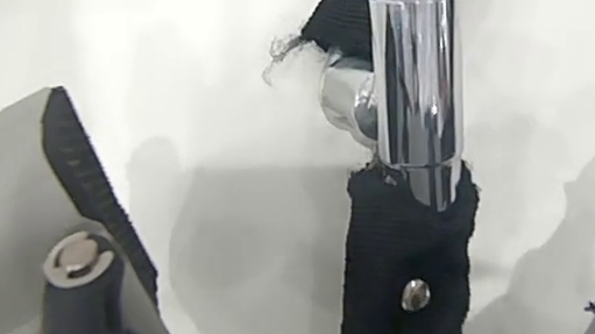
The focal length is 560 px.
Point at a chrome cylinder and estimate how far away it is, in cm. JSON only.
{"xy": [416, 41], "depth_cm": 10.9}
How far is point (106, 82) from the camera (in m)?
0.152
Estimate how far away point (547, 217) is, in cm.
13.7
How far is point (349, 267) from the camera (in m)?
0.121
